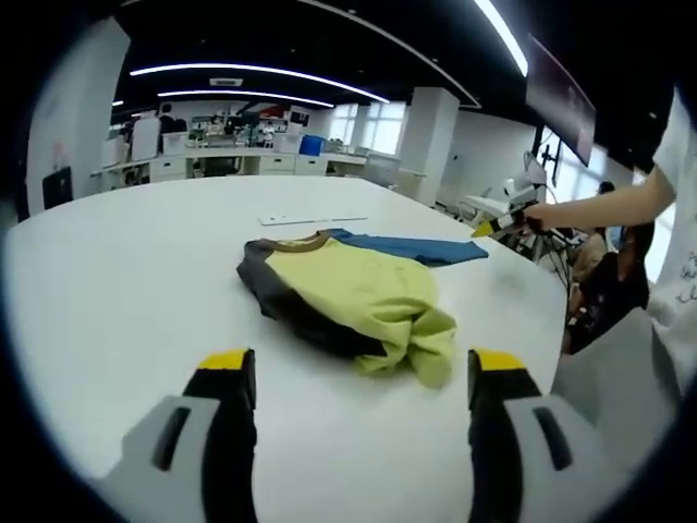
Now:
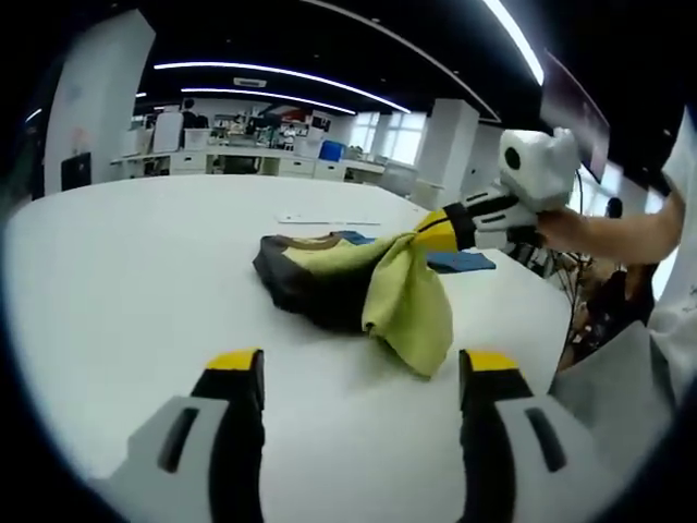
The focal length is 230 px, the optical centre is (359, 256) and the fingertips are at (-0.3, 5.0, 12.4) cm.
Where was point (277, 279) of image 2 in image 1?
[263, 285]
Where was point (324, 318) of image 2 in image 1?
[316, 322]
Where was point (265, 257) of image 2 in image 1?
[249, 263]
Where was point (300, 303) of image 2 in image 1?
[289, 307]
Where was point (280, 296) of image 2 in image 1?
[267, 302]
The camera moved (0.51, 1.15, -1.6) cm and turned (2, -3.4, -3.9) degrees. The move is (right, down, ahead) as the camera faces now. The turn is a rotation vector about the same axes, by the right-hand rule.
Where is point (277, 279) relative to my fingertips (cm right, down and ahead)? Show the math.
In image 1: (263, 285)
Lens distortion: too large to triangulate
Depth ~ 26.3 cm
Right of the camera ~ -9.9 cm
Down from the camera ~ 2.8 cm
Offset = (right, down, depth) - fingertips = (-9.9, 2.8, 26.3) - (-0.3, 5.0, 12.4) = (-9.6, -2.2, 13.9) cm
Between the fingers? no
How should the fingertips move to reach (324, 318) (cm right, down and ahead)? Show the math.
In image 1: (316, 322)
Lens distortion: small
Without the rotation = (316, 322) rotated by (-2, 3.4, 3.9) degrees = (325, 327)
Shift in y = 327 - 318 = 9 px, too small to triangulate
Depth ~ 26.9 cm
Right of the camera ~ -4.2 cm
Down from the camera ~ 7.5 cm
Offset = (right, down, depth) - fingertips = (-4.2, 7.5, 26.9) - (-0.3, 5.0, 12.4) = (-3.9, 2.5, 14.5) cm
Between the fingers? no
